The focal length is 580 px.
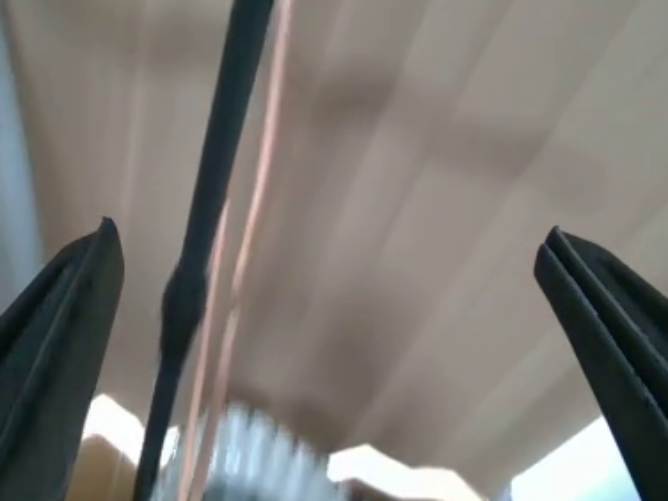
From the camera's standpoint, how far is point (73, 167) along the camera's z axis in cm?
68.0

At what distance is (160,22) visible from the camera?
0.553 m

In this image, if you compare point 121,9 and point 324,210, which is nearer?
point 121,9

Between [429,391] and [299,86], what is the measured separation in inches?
24.32

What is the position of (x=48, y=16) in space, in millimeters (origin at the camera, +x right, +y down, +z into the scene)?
(-269, -221, 539)

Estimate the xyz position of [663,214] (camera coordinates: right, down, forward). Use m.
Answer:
(0.397, -0.043, 0.733)

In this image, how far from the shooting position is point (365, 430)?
1124 mm

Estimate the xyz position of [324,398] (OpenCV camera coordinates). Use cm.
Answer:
(-1.9, 27.5, 106.5)

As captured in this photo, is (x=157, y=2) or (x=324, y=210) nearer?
(x=157, y=2)

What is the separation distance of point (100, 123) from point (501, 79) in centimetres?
44.3

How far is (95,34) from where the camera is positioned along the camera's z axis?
1.825ft

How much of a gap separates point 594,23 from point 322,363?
25.11 inches

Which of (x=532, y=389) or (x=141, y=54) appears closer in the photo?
(x=141, y=54)

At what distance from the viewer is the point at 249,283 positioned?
2.841ft

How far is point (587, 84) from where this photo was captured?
0.655 m

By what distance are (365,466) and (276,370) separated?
349mm

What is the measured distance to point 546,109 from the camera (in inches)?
26.73

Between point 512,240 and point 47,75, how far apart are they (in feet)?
1.965

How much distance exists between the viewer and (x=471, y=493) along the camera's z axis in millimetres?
1263

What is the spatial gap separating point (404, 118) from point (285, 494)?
20.51 inches

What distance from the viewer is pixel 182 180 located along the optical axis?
704 millimetres
